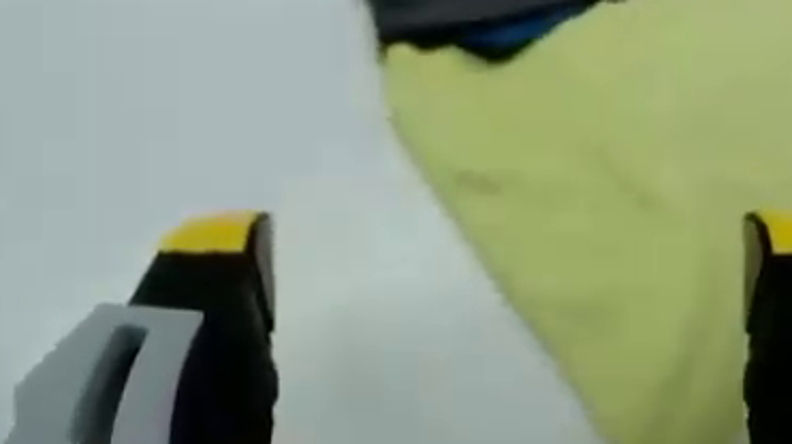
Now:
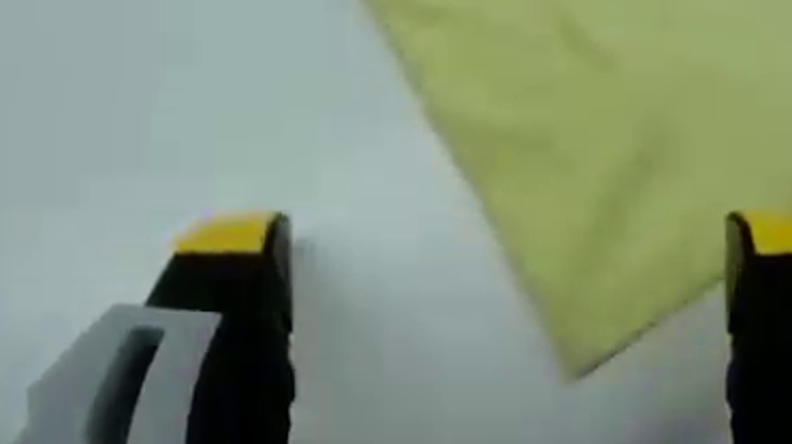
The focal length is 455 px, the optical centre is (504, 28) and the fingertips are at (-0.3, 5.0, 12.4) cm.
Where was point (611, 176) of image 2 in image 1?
[675, 329]
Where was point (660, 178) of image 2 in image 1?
[720, 318]
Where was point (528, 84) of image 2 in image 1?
[592, 251]
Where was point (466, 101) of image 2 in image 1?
[535, 277]
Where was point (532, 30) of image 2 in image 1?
[587, 190]
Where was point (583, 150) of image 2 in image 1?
[648, 310]
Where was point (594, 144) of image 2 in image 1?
[658, 301]
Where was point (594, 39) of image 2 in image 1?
[645, 184]
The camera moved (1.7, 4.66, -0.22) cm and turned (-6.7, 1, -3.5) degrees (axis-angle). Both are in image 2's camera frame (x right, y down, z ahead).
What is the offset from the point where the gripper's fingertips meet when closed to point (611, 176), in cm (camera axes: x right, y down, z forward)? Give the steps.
Same point in image 1: (675, 329)
Lens distortion: too large to triangulate
Depth ~ 14.3 cm
Right of the camera ~ 3.6 cm
Down from the camera ~ 4.9 cm
From the fingertips = (right, down, depth) - fingertips = (3.6, 4.9, 14.3) - (-0.3, 5.0, 12.4) = (3.9, -0.1, 1.9) cm
Would closing now pinch that exact spot? no
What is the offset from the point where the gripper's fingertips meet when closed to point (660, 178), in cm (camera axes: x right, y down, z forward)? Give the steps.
Same point in image 1: (720, 318)
Lens distortion: too large to triangulate
Depth ~ 14.3 cm
Right of the camera ~ 5.4 cm
Down from the camera ~ 5.1 cm
From the fingertips = (right, down, depth) - fingertips = (5.4, 5.1, 14.3) - (-0.3, 5.0, 12.4) = (5.7, 0.1, 1.9) cm
Would closing now pinch that exact spot? no
